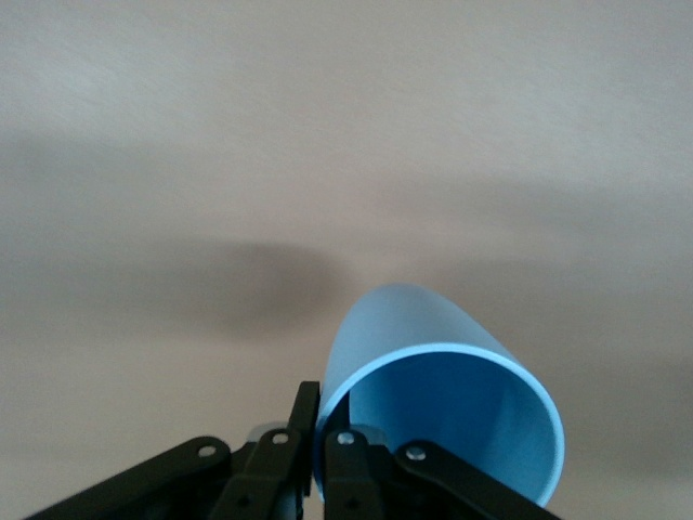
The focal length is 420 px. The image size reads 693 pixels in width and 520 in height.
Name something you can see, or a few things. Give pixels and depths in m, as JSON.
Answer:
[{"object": "plain light-blue cup", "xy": [433, 390], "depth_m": 0.221}]

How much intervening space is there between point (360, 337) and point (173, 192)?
0.672ft

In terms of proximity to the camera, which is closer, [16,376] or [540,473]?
[540,473]

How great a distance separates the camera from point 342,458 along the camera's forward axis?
10.9 cm

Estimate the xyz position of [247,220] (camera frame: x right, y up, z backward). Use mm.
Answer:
(-75, 32, -306)

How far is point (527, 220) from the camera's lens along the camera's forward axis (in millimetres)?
316

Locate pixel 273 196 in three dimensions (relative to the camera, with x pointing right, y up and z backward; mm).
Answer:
(-55, 49, -302)

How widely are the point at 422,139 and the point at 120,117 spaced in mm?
207

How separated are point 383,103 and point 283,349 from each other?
0.201m

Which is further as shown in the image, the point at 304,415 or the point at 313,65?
the point at 313,65

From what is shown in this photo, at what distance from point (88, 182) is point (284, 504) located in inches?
11.12

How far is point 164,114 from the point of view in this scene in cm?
28.2

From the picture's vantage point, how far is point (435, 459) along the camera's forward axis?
0.108 metres

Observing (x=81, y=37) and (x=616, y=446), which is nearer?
(x=81, y=37)

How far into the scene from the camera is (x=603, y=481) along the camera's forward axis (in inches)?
15.47

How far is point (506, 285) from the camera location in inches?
13.04

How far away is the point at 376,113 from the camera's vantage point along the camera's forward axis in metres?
0.289

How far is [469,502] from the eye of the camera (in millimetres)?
92
